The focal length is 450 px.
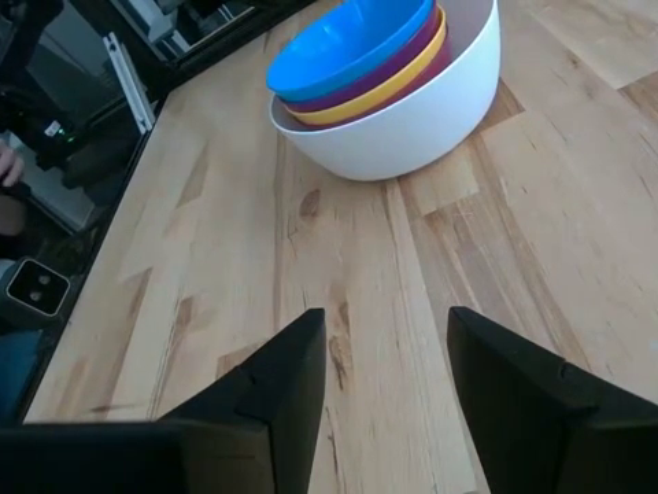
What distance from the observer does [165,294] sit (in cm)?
34.7

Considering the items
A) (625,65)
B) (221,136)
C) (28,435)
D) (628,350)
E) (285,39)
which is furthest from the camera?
(285,39)

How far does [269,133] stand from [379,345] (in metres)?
0.275

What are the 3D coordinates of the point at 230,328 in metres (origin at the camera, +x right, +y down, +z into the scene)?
(-0.062, 0.052, 0.283)

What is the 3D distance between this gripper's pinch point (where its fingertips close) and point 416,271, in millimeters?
132

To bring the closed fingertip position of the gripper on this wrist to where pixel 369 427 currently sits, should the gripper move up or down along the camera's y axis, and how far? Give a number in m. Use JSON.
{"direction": "down", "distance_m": 0.061}

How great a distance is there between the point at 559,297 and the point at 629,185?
0.219 ft

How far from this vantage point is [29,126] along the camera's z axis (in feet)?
2.483

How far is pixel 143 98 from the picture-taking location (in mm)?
657

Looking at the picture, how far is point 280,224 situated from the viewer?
12.86 inches

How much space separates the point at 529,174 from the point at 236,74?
468mm

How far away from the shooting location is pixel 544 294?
19.1 cm

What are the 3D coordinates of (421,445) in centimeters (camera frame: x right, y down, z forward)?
(3.8, 8.1, 17.9)

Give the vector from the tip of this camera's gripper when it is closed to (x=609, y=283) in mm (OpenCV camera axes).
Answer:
(102, -4, 71)

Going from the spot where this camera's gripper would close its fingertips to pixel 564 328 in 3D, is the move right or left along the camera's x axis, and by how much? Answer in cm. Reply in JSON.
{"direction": "right", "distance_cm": 8.2}

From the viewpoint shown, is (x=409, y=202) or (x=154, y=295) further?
(x=154, y=295)

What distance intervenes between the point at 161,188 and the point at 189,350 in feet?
0.811

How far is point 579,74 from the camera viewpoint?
26.4 centimetres

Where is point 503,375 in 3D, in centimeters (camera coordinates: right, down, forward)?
(3.0, 2.2, 7.4)

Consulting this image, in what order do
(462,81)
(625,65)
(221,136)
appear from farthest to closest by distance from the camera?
1. (221,136)
2. (625,65)
3. (462,81)

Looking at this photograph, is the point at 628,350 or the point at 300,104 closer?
the point at 628,350

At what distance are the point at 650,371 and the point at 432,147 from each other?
14.9 centimetres

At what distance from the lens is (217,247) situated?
0.349 m

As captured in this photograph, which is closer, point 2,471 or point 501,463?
point 2,471

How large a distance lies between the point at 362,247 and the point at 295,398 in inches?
7.90

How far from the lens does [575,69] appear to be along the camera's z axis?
0.269 m

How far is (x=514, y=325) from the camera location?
0.622ft
